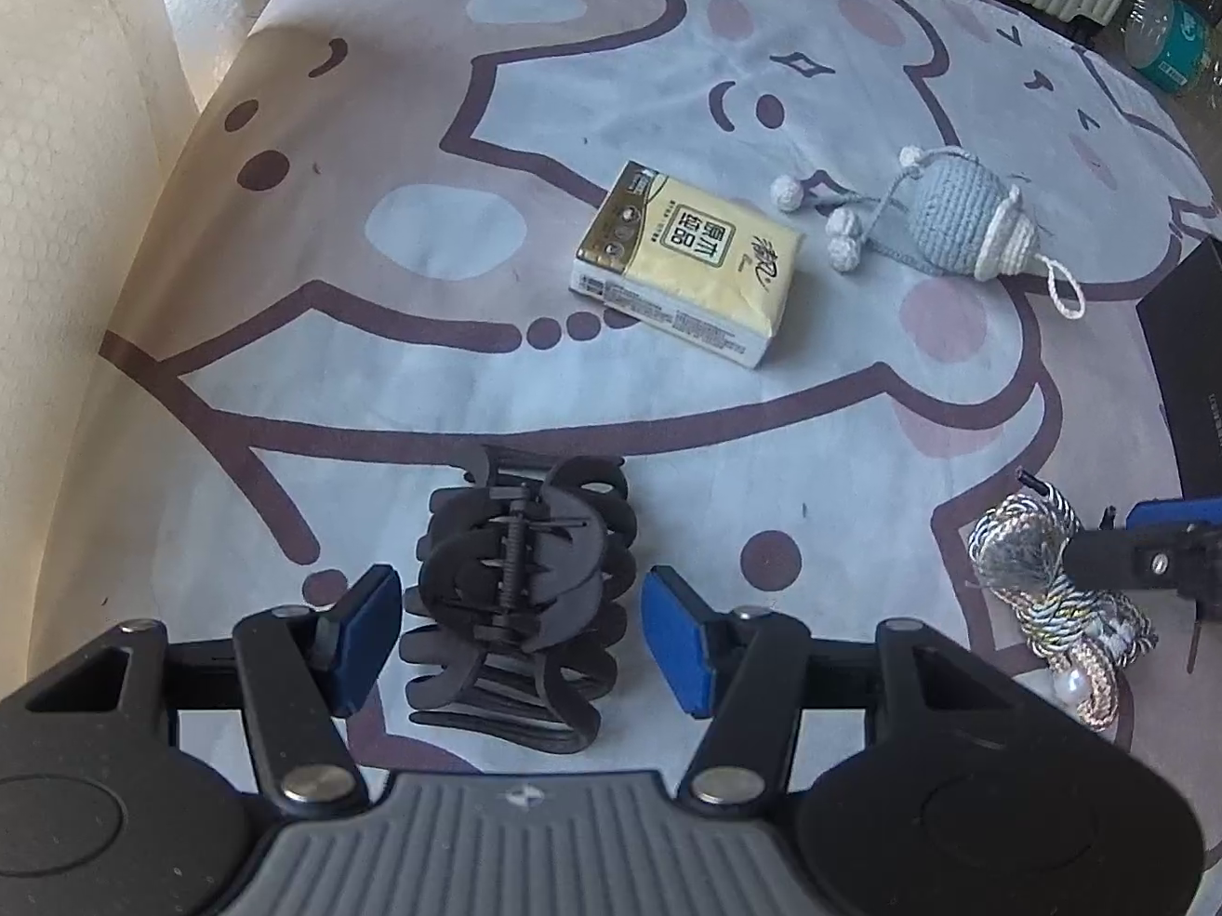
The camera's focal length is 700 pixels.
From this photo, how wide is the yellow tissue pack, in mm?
~72 mm
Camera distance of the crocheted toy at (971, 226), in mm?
~228 mm
